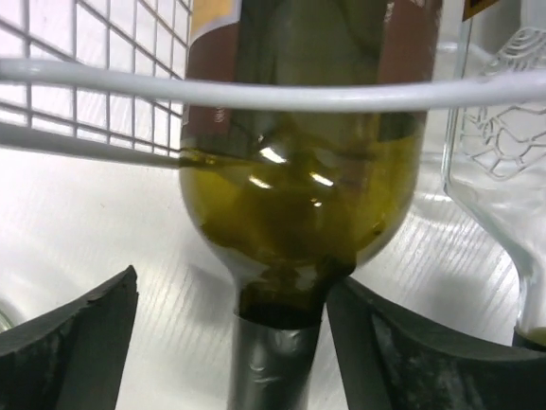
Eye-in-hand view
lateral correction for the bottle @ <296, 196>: right
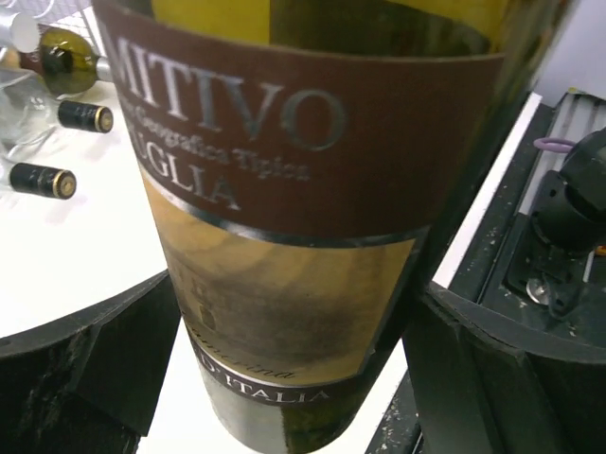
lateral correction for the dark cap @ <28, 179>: left
